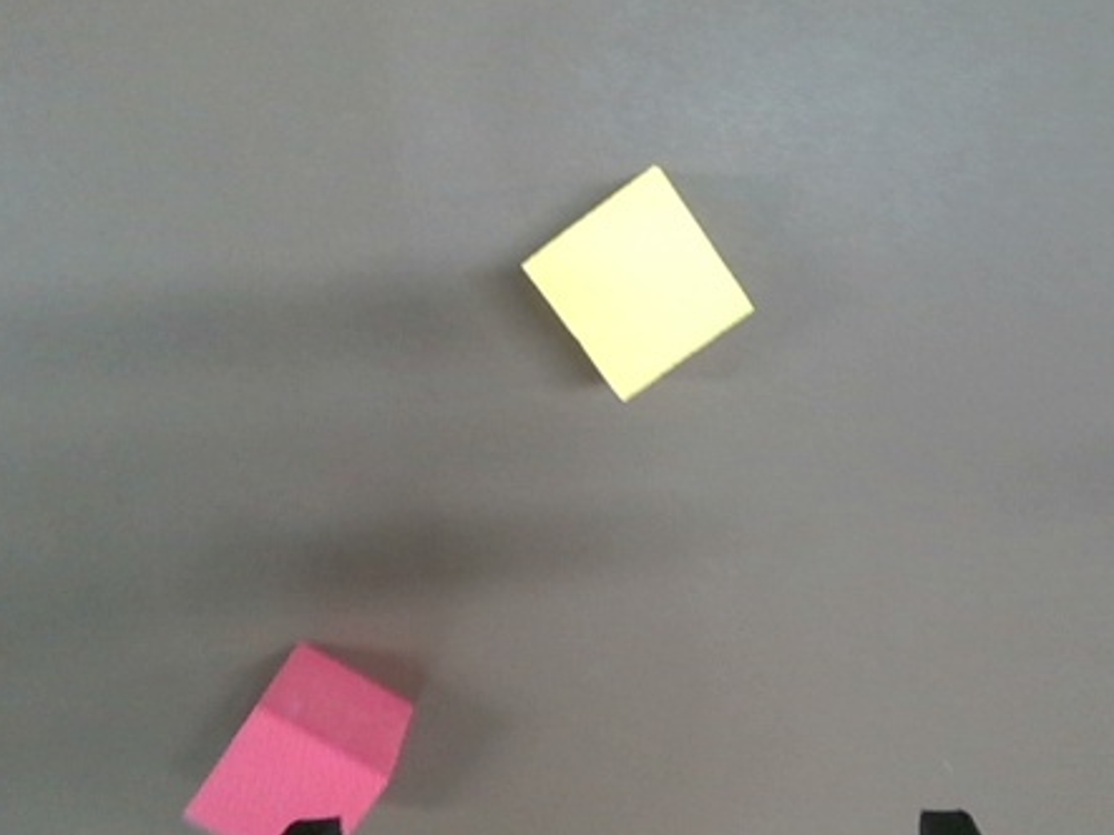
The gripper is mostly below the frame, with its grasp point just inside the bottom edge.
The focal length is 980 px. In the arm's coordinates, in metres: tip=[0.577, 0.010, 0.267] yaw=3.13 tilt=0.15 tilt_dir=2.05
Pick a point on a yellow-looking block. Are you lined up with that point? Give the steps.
Yellow-looking block: at (632, 277)
Going straight down, the gripper lands at: (620, 457)
Offset right in the image ≈ 0.006 m
Offset up in the image ≈ 0.081 m
Image right, in the arm's axes = (cos(yaw), sin(yaw)) = (cos(3.13), sin(3.13)) = (-1.000, 0.012)
Image up, in the arm's axes = (-sin(yaw), cos(yaw)) = (-0.012, -1.000)
Move = offset right * image right + offset up * image up = 0.006 * (-1.000, 0.012) + 0.081 * (-0.012, -1.000) = (-0.007, -0.081) m
Goal = tip + move = (0.577, 0.010) + (-0.007, -0.081) = (0.570, -0.071) m
Distance to move = sqrt((-0.007)^2 + (-0.081)^2) = 0.081 m
Lined up (within 0.02 m)? 0.081 >= 0.02, so no
